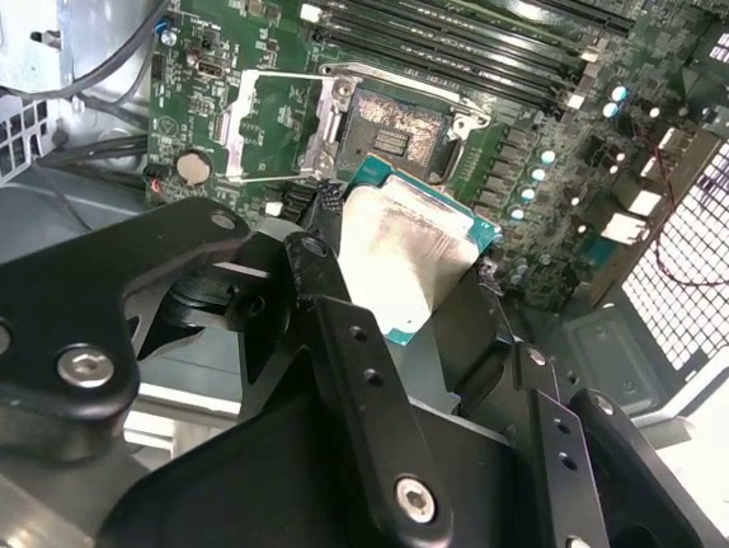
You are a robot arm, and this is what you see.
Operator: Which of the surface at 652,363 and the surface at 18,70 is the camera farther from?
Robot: The surface at 652,363.
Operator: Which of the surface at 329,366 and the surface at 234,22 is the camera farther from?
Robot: The surface at 234,22.
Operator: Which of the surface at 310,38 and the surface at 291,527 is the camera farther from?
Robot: The surface at 310,38.
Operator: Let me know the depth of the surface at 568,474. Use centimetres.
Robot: ~8.0 centimetres.
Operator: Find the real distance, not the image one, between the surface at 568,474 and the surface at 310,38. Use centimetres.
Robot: ~24.6 centimetres.
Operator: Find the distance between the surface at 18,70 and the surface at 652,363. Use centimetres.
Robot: ~33.6 centimetres.
